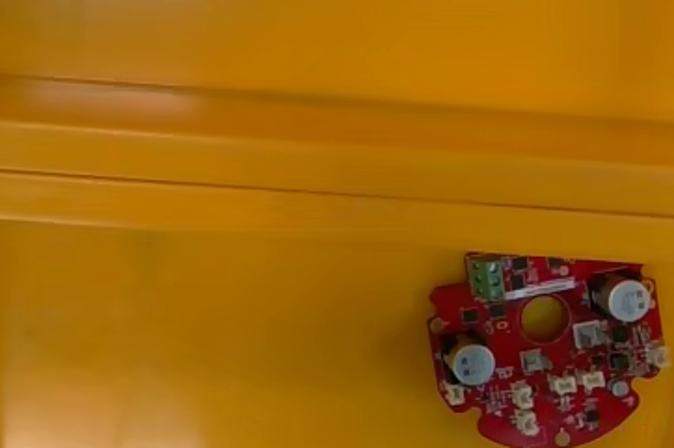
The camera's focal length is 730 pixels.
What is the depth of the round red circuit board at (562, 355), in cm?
28.6
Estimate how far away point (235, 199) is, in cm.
21.7
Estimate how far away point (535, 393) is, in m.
0.289
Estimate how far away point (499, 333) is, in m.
0.290
